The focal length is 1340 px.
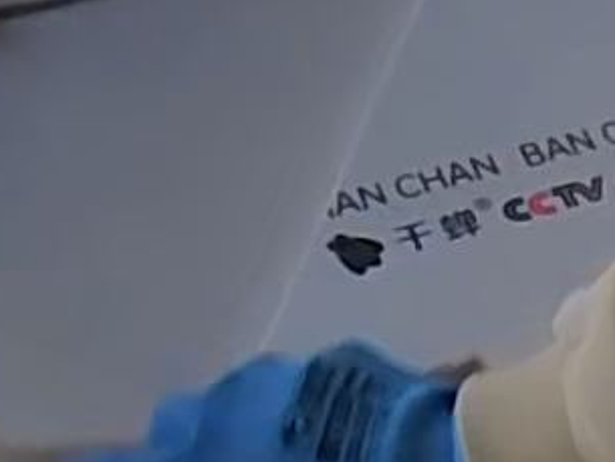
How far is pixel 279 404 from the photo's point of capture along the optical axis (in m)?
0.447

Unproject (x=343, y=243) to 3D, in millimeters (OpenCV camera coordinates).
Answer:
(16, 5, 576)

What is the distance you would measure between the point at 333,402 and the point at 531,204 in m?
0.182

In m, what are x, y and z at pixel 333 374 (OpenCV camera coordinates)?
(0.009, 0.048, 0.452)

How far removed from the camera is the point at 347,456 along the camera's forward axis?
0.436 meters

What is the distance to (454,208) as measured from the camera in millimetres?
584

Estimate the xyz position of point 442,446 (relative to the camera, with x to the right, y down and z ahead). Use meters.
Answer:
(0.043, 0.069, 0.427)

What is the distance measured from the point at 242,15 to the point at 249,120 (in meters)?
0.064

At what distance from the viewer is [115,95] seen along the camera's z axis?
0.707 m

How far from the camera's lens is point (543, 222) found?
0.582m

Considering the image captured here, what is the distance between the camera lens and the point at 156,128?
0.709m

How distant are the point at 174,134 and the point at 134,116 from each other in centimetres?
2.3

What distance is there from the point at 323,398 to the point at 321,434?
1.3 cm

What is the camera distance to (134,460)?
1.473ft

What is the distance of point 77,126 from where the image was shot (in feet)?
2.311

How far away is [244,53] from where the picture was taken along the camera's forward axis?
72.3 cm
